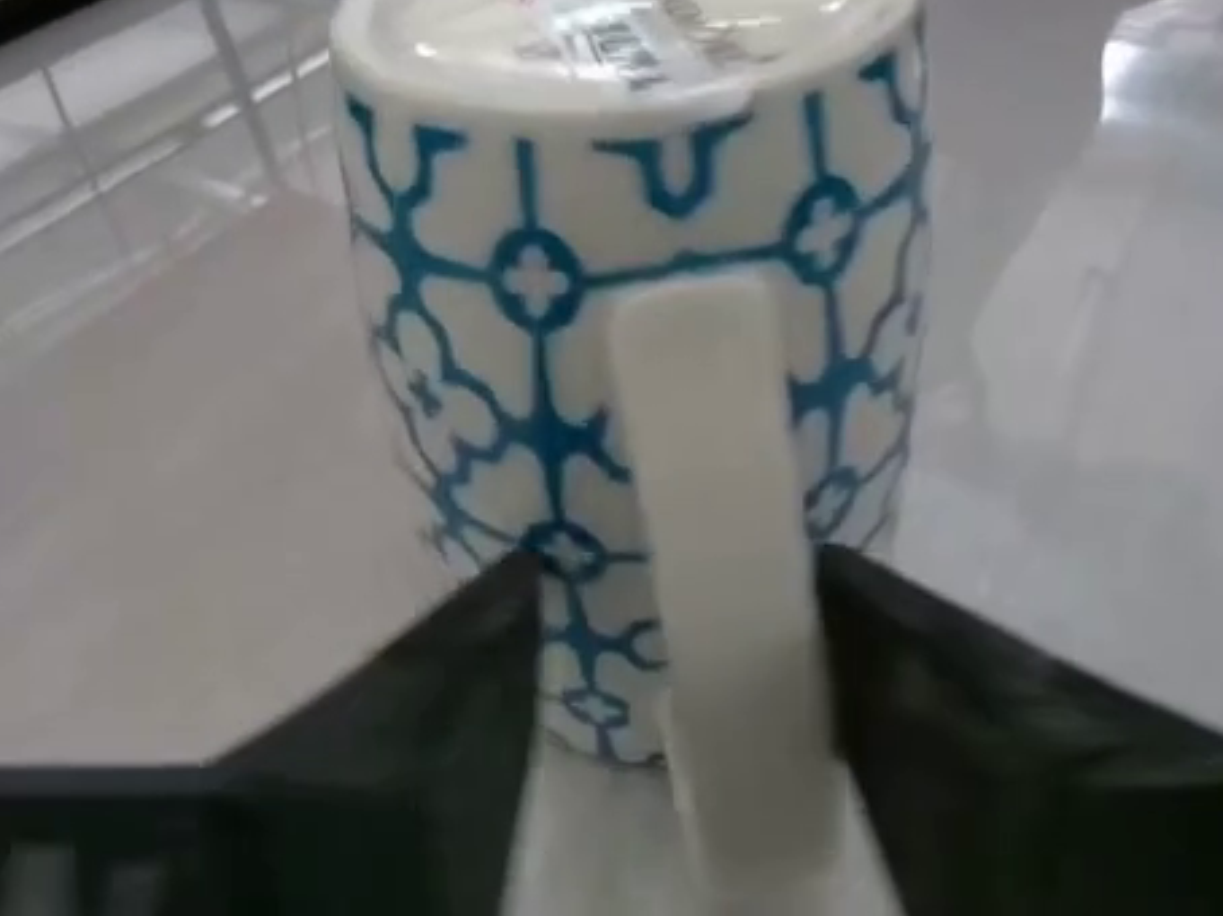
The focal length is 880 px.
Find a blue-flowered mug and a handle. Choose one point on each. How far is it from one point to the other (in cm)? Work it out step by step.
Blue-flowered mug: pixel (631, 136), depth ≈ 8.1 cm
Handle: pixel (699, 348), depth ≈ 8.5 cm
Offset across the image ≈ 2.0 cm
Depth offset = 8.5 - 8.1 = 0.4 cm
Straight-line distance = √(offset across the image² + depth offset²) = √(2.0² + 0.4²) = 2.0 cm
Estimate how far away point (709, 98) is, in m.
0.080
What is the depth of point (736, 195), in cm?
8.4
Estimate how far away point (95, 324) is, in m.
0.248
